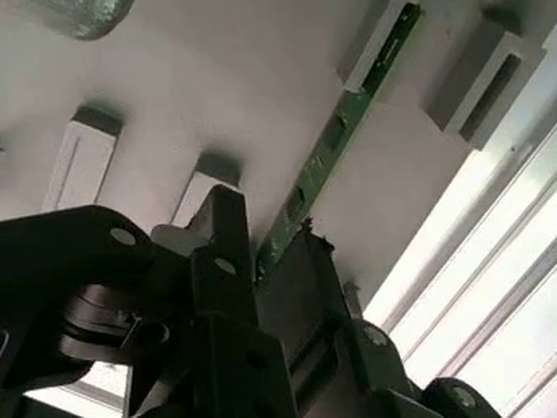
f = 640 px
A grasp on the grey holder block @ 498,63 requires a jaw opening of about 1 inch.
